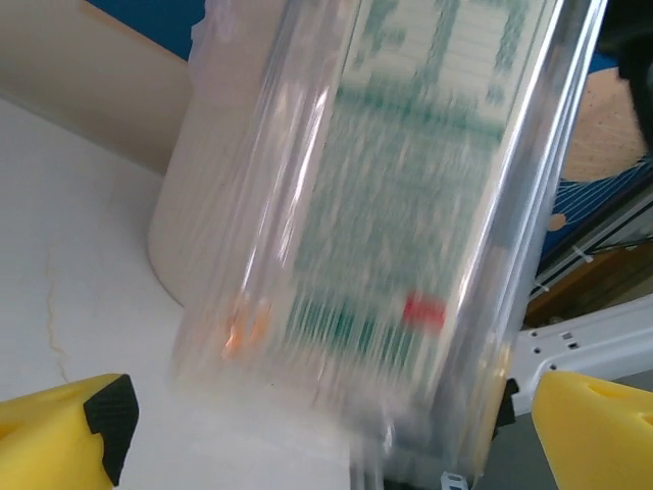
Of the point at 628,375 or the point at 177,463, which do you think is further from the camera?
the point at 628,375

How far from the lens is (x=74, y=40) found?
0.493 m

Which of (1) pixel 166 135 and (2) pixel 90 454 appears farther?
(1) pixel 166 135

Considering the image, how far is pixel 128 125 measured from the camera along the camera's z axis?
0.559m

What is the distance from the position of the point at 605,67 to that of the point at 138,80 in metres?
0.593

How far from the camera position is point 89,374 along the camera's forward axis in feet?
1.042

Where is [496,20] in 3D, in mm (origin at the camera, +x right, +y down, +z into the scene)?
(54, -71, 126)

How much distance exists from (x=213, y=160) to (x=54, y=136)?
0.287m

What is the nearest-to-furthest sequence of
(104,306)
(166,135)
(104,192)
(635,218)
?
(104,306)
(104,192)
(166,135)
(635,218)

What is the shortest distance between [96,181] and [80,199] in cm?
3.9

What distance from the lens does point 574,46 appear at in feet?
0.426

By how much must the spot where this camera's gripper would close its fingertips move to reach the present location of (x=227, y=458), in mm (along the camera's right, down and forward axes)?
(-85, 143, 237)

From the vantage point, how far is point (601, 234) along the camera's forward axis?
0.629 meters

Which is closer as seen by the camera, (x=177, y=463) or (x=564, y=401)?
(x=564, y=401)

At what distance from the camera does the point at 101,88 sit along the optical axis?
1.734 ft

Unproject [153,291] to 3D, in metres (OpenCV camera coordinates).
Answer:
(-0.175, 0.047, 0.403)

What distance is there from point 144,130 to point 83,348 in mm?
345

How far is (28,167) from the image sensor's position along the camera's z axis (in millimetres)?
418

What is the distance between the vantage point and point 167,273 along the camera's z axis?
0.402 m

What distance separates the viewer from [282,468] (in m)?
0.351

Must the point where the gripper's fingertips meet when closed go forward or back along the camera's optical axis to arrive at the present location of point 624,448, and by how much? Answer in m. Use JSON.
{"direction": "back", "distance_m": 0.027}

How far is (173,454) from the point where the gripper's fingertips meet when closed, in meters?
0.281

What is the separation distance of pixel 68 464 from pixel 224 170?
0.854 feet

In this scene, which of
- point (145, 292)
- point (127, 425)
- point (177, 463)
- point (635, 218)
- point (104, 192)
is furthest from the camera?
point (635, 218)

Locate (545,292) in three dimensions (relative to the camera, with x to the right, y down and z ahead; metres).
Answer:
(0.374, 0.082, 0.683)

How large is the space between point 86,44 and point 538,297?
0.770 m

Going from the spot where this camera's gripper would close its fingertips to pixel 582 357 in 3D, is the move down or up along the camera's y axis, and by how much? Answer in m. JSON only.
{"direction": "down", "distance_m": 0.063}
